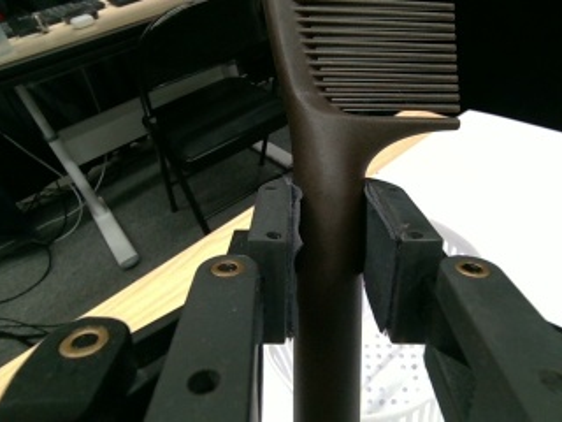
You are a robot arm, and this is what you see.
**Question:** Checking: how far is the dark brown comb at [329, 176] from the black folding chair at [202, 113]?
**Answer:** around 46.8 in

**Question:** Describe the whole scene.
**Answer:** A black gripper holds a dark brown comb upright by its handle, with the teeth at the top. Behind it are a white surface with a light wood edge and a white, round, perforated item partly hidden by the gripper. In the background, a black folding chair stands on a dark grey floor beside a desk, with some cables on the floor.

**Question:** Distance from camera to the black folding chair at [202, 113]: does it exceed 100 in? (Y/N)
**Answer:** N

**Question:** From where this photo was taken, how far away is the dark brown comb at [329, 176]?
**Answer:** around 3.8 in

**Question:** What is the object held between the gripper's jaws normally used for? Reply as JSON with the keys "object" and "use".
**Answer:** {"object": "comb", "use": "combing and styling hair"}

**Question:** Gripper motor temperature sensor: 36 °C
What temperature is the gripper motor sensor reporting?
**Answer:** 36 °C

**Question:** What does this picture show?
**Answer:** It shows a black gripper holding a dark brown comb above a white surface, with a desk and a folding chair in the background.

**Question:** The point at [424, 143] — depth?
**Answer:** around 18.8 in

